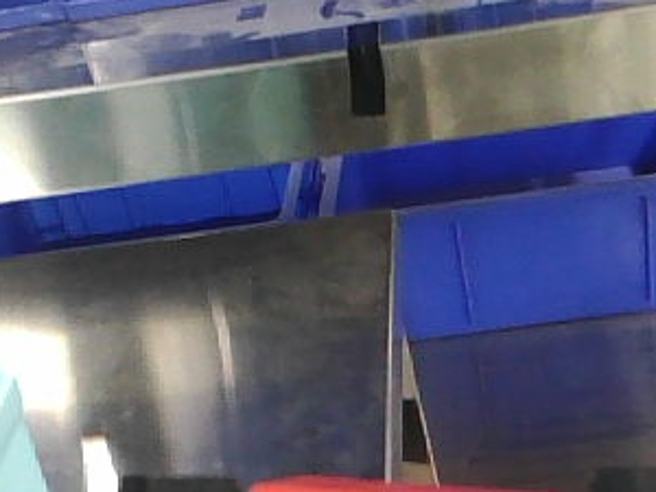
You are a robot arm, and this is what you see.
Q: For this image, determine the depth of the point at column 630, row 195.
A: 102.5cm
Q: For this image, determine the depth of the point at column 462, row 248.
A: 107.6cm
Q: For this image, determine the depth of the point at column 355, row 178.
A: 127.0cm
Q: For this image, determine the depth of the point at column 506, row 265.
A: 108.6cm
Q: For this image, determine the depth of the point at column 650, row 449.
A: 96.0cm
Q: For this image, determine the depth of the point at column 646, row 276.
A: 108.2cm
